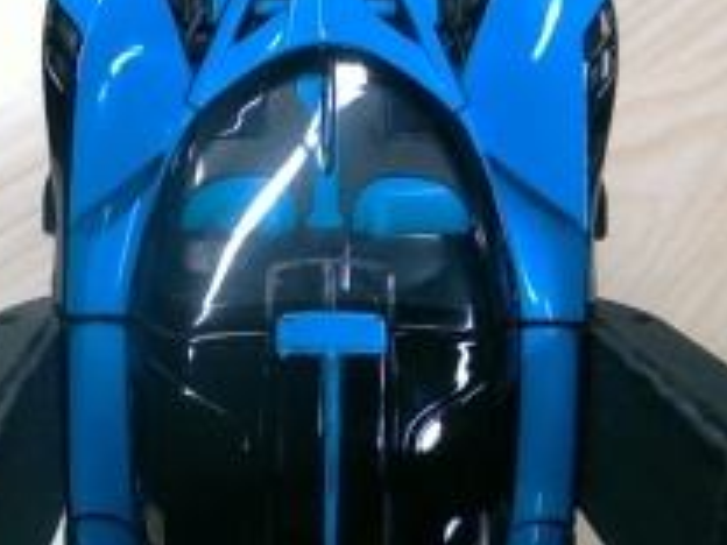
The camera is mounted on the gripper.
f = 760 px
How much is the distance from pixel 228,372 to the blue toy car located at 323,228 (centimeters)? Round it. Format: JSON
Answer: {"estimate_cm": 2}
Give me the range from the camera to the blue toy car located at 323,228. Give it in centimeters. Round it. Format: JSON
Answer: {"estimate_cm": 8}
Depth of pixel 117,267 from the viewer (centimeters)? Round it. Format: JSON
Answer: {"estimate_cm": 8}
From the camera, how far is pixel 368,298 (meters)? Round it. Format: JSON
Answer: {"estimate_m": 0.08}
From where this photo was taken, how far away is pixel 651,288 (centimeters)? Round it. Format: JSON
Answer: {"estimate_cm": 26}
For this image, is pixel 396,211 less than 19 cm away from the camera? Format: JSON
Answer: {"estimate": true}
